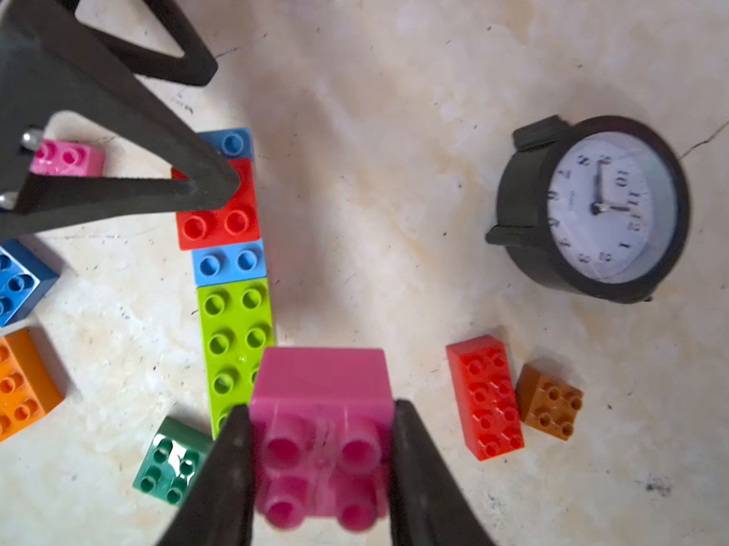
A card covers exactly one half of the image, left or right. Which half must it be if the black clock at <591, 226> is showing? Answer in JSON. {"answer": "left"}
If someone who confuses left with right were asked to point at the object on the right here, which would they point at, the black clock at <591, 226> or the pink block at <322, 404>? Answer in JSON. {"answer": "the pink block"}
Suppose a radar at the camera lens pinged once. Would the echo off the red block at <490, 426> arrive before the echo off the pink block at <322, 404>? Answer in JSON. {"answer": "no"}
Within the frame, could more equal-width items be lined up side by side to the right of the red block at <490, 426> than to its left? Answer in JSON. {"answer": "no"}
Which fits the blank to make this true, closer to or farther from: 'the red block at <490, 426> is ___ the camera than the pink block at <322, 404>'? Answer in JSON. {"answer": "farther from"}
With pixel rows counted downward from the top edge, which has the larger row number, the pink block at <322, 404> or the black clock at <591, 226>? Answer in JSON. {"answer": "the pink block"}
